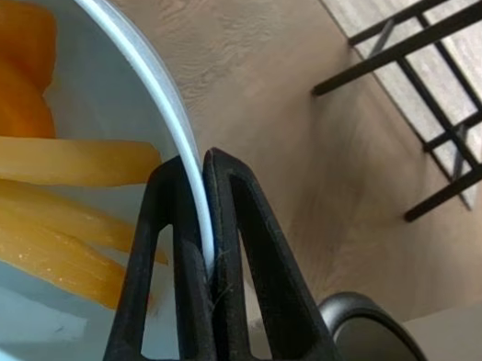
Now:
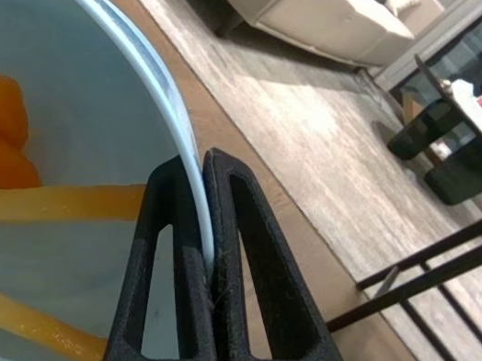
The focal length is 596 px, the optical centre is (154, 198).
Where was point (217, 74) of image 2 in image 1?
out of view
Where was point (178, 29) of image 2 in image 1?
out of view
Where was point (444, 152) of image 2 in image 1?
out of view
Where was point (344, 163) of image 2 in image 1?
out of view
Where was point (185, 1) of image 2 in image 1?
out of view
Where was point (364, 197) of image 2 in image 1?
out of view
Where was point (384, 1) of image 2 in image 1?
out of view
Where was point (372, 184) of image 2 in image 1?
out of view
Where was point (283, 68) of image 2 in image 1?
out of view
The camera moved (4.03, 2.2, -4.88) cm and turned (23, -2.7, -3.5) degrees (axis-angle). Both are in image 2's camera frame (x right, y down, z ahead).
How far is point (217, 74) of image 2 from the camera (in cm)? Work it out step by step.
In image 1: out of view, so can't triangulate
Depth ≈ 185.0 cm
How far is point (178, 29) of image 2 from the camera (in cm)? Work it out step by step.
In image 1: out of view, so can't triangulate
Depth ≈ 186.2 cm
